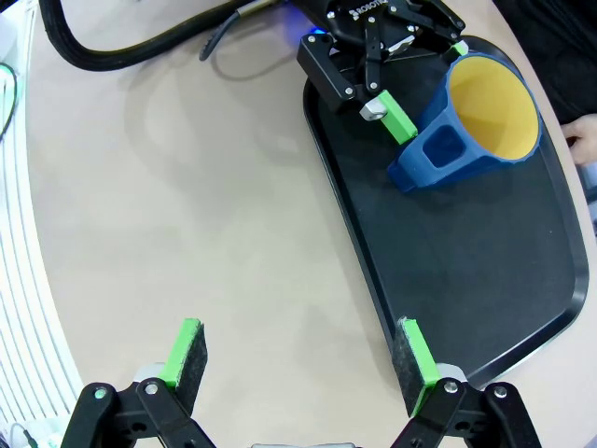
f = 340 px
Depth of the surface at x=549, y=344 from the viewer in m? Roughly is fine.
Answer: 0.29
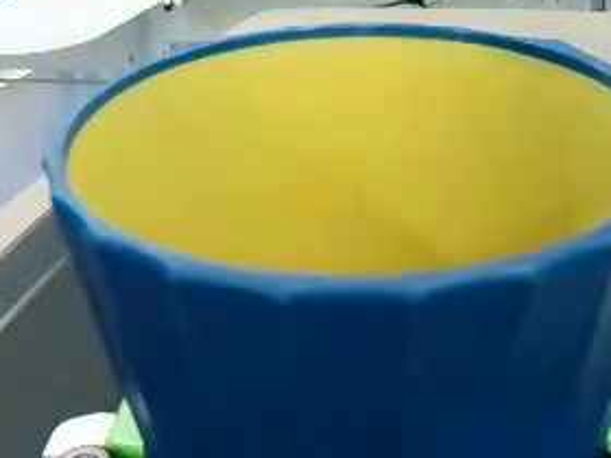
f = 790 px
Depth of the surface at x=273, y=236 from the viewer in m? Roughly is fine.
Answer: 0.13
